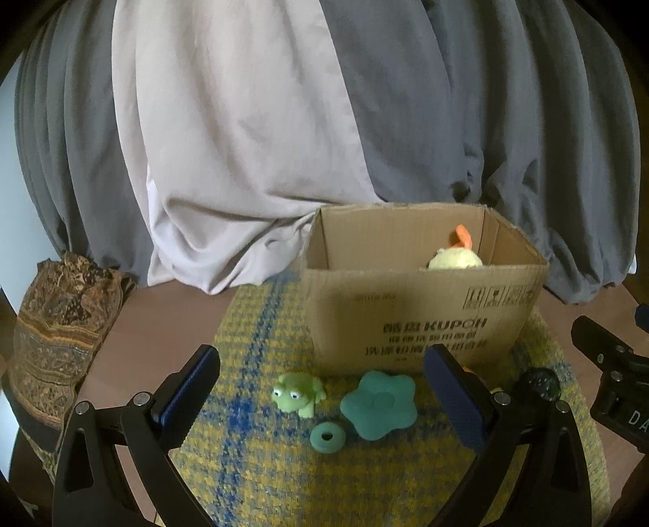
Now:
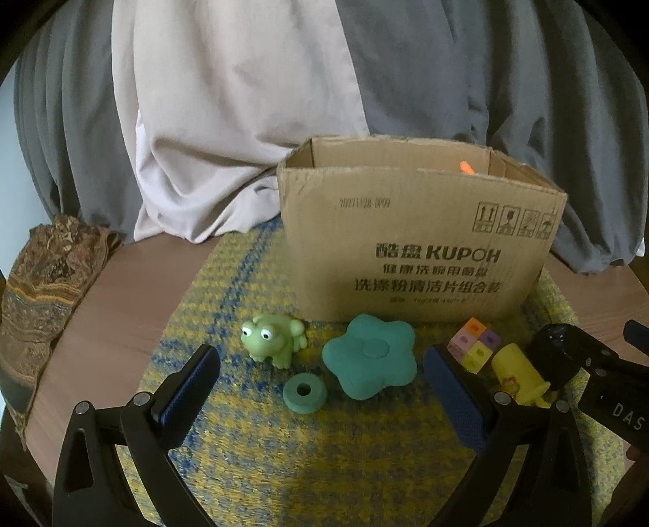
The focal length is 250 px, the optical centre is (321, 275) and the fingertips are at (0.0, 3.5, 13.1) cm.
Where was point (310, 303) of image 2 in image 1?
[327, 363]
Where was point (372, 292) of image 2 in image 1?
[379, 355]
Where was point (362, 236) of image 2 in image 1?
[371, 320]
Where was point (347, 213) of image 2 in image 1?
[360, 304]
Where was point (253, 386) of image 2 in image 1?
[283, 432]
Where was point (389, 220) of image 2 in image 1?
[394, 307]
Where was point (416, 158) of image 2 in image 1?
[416, 223]
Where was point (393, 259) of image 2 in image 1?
[397, 333]
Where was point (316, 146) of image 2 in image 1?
[325, 217]
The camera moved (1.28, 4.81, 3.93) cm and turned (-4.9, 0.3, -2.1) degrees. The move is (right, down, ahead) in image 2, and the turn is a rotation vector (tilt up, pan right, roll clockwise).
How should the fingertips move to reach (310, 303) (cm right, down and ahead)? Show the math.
Match in image 1: (327, 363)
Lens distortion: too large to triangulate
Depth by eye: about 22.3 cm
Right of the camera = (x - centre x) * depth / focal length = (310 - 321) * 22.3 / 250 = -1.0 cm
Down from the camera = (y - centre y) * depth / focal length = (303 - 275) * 22.3 / 250 = 2.5 cm
Offset = (right, down, depth) - fingertips = (-1.0, 2.5, 22.3) - (0.0, 3.5, 13.1) = (-1.0, -1.0, 9.2) cm
Is that point where the fingertips would close? no
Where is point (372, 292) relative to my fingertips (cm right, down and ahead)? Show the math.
Match in image 1: (379, 355)
Lens distortion: too large to triangulate
Depth by eye: about 20.4 cm
Right of the camera = (x - centre x) * depth / focal length = (372 - 321) * 20.4 / 250 = 4.2 cm
Down from the camera = (y - centre y) * depth / focal length = (292 - 275) * 20.4 / 250 = 1.4 cm
Offset = (right, down, depth) - fingertips = (4.2, 1.4, 20.4) - (0.0, 3.5, 13.1) = (4.2, -2.1, 7.3) cm
Is that point where the fingertips would close? no
